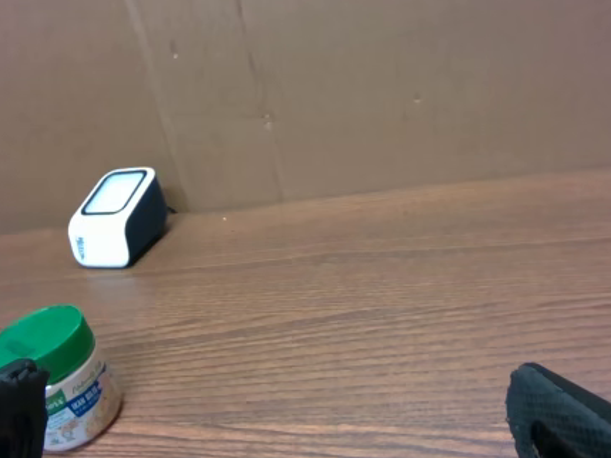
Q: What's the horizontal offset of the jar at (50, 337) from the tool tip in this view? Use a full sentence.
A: I need to move sideways to line up with the jar, and the move is 163 mm left.
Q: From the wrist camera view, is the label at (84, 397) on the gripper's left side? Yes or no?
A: Yes.
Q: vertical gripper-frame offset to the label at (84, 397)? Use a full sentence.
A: In end-effector coordinates, the vertical delta from the gripper's pointing axis to the label at (84, 397) is 177 mm down.
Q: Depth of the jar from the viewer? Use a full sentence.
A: Along the camera's viewing axis, the jar is 313 mm out.
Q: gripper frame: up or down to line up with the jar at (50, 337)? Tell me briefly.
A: Move down.
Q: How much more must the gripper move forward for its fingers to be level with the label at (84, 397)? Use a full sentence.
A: Looking down the gripper's axis, the fingertips are behind the label at (84, 397) by 165 mm.
